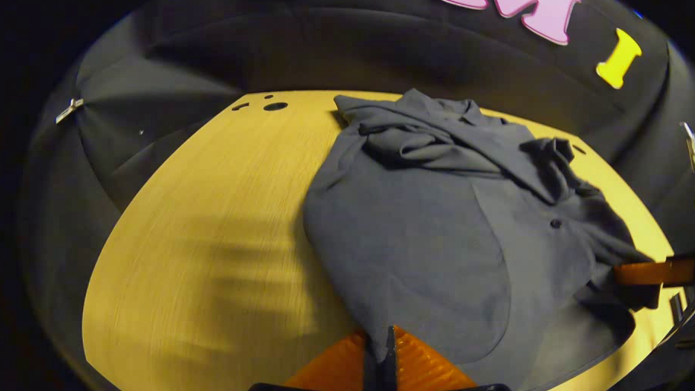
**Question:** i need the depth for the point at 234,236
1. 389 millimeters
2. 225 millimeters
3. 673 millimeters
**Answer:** 2.

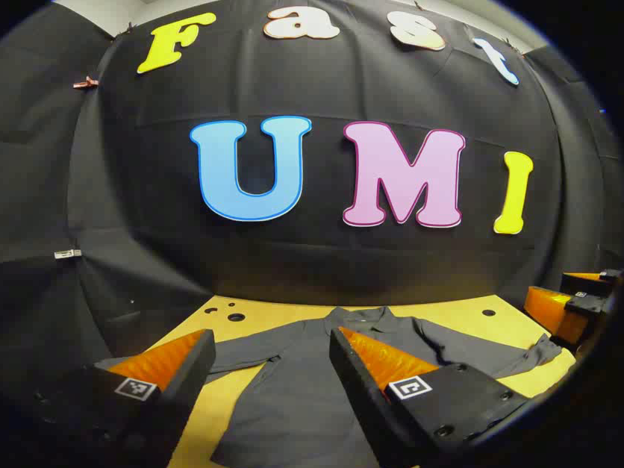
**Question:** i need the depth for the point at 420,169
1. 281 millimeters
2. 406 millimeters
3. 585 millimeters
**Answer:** 3.

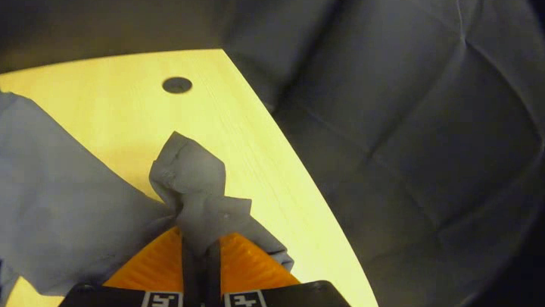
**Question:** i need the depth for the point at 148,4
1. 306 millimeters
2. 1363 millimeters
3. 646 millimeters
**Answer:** 1.

